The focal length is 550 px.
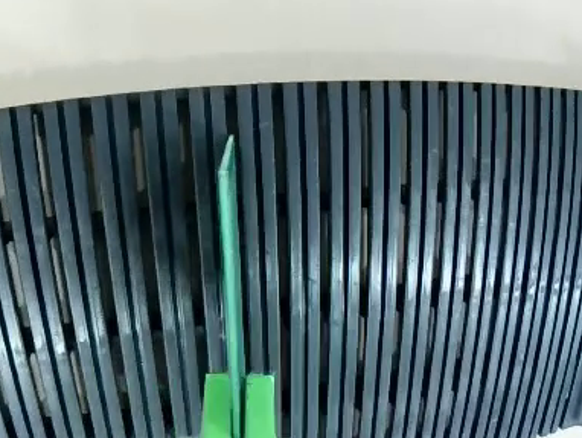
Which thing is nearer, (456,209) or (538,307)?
(456,209)

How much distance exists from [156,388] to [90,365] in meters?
0.03

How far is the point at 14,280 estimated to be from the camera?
0.560ft

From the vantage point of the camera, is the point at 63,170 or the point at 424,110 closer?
the point at 63,170

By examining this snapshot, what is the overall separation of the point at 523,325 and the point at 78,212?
0.20 meters

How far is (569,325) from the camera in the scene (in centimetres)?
24.4

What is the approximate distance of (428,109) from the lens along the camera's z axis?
0.641 feet

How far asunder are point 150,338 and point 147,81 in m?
0.09

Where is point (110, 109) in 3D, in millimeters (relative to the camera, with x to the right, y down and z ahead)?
(-57, -36, 167)

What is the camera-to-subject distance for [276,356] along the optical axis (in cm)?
20.3

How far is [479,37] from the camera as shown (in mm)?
214

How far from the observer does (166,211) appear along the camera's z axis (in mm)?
178

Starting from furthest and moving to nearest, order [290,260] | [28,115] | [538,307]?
[538,307] > [290,260] > [28,115]

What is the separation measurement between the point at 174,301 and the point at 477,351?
136 mm

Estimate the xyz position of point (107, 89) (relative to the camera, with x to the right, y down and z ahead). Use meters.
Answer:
(-0.064, -0.047, 0.181)

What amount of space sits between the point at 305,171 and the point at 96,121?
0.236 ft

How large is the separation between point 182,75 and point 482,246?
0.14 m

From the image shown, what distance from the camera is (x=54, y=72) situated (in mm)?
174

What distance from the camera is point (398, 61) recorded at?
0.21m

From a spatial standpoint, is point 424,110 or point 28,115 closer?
point 28,115

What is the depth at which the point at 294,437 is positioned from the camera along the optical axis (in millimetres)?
211

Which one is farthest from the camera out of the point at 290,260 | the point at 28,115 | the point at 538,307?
the point at 538,307

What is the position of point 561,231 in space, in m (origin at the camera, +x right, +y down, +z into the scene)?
(0.123, 0.004, 0.227)
